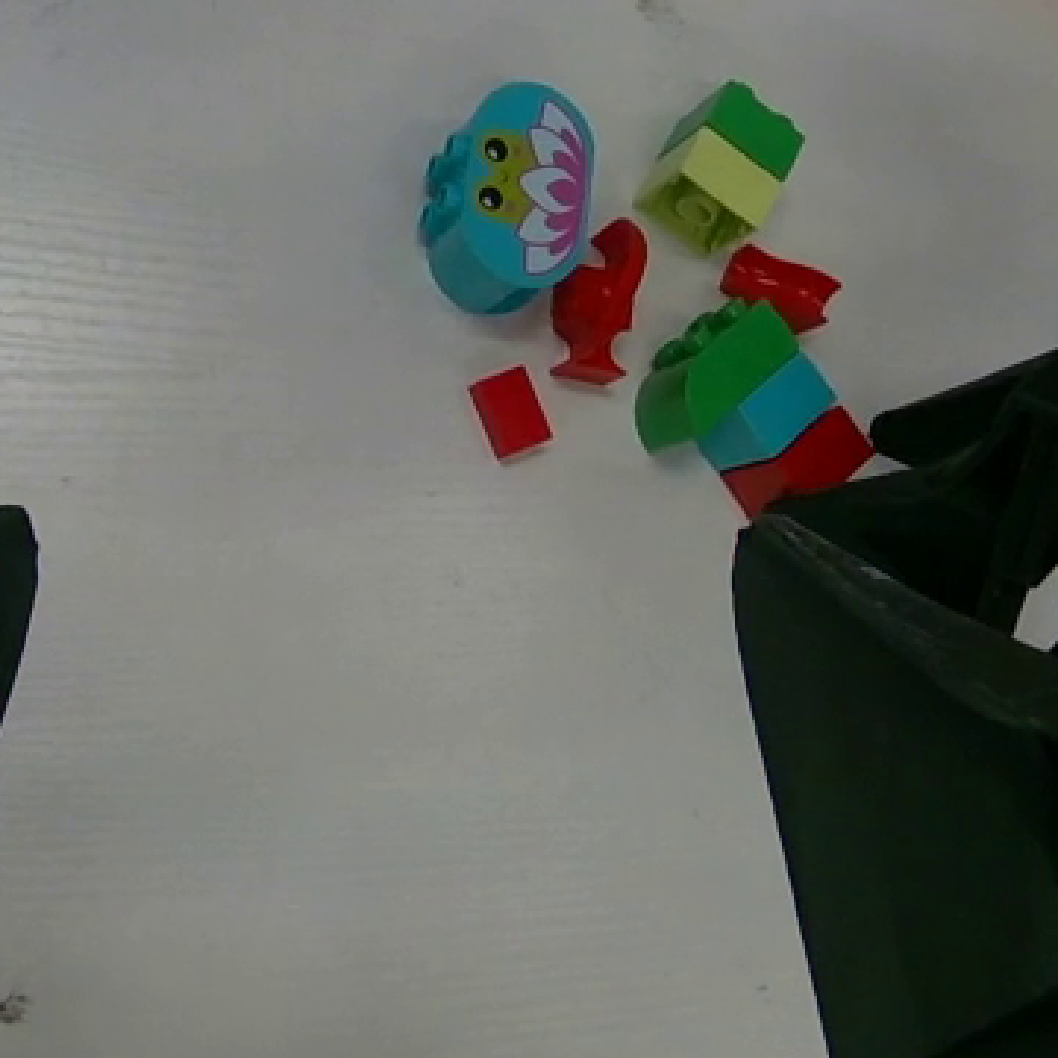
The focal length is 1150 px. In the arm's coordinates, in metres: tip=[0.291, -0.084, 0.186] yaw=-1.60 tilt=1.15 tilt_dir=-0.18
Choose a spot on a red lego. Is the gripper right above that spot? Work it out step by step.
Red lego: at (595, 298)
Where the gripper would land: (190, 614)
Gap right in the picture ≈ 0.111 m
Gap up in the picture ≈ 0.094 m
Picture right, in the arm's axes = (cos(yaw), sin(yaw)) = (cos(-1.60), sin(-1.60)) = (-0.029, -1.000)
Picture up, in the arm's axes = (-sin(yaw), cos(yaw)) = (1.000, -0.029)
Move = gap right × picture right + gap up × picture up = 0.111 × (-0.029, -1.000) + 0.094 × (1.000, -0.029) = (0.091, -0.114) m
New position = tip + move = (0.291, -0.084) + (0.091, -0.114) = (0.382, -0.198) m
Length of the move = √(0.091² + (-0.114)²) = 0.146 m
Lined up (within 0.02 m)? 0.146 ≥ 0.02, so no
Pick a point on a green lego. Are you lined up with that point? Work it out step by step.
Green lego: at (733, 345)
Where the gripper would land: (190, 614)
Gap right in the picture ≈ 0.149 m
Gap up in the picture ≈ 0.080 m
Picture right, in the arm's axes = (cos(yaw), sin(yaw)) = (cos(-1.60), sin(-1.60)) = (-0.029, -1.000)
Picture up, in the arm's axes = (-sin(yaw), cos(yaw)) = (1.000, -0.029)
Move = gap right × picture right + gap up × picture up = 0.149 × (-0.029, -1.000) + 0.080 × (1.000, -0.029) = (0.076, -0.151) m
New position = tip + move = (0.291, -0.084) + (0.076, -0.151) = (0.367, -0.235) m
Length of the move = √(0.076² + (-0.151)²) = 0.169 m
Lined up (within 0.02 m)? 0.169 ≥ 0.02, so no
